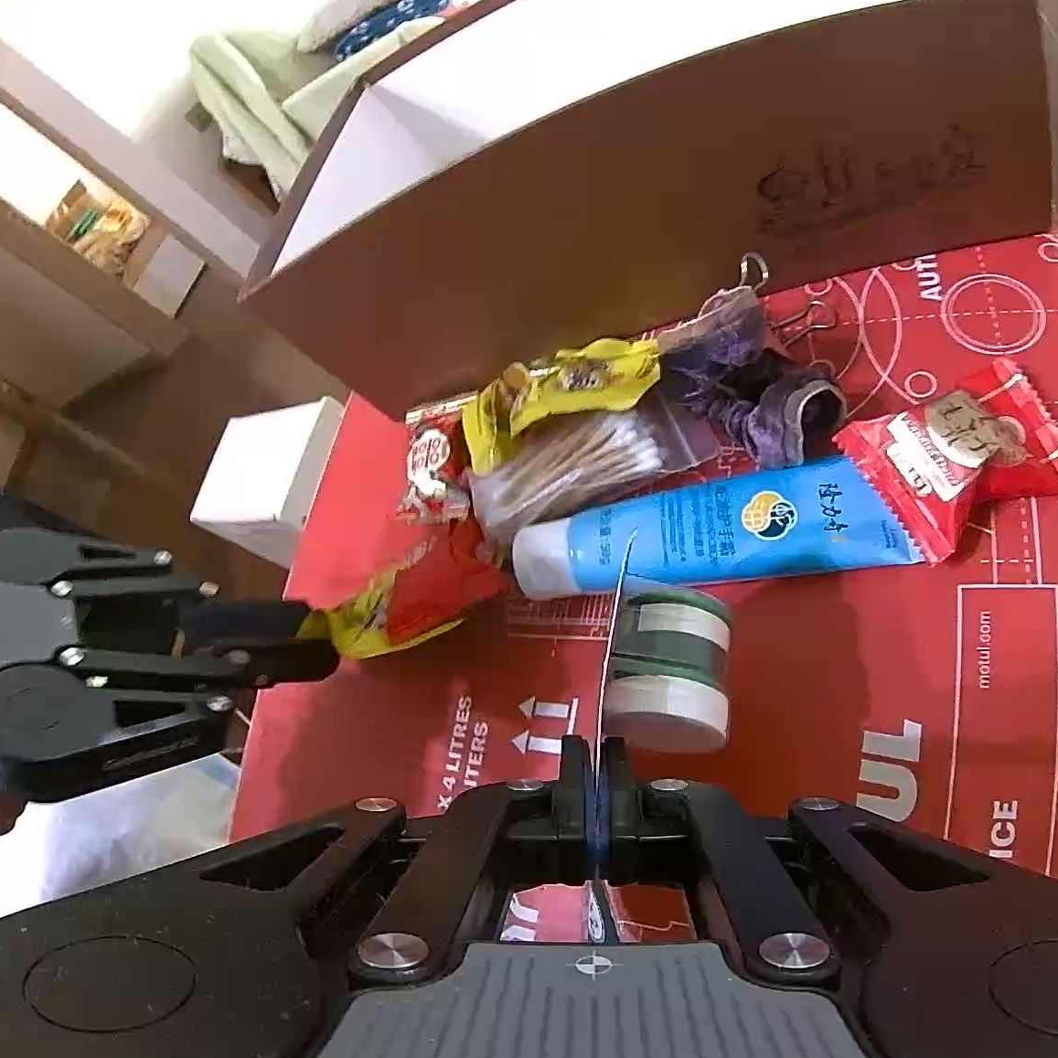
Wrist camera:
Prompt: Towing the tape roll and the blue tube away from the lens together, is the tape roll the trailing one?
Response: yes

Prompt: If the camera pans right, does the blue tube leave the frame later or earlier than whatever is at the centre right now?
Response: later

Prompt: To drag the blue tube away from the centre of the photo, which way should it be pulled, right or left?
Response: right

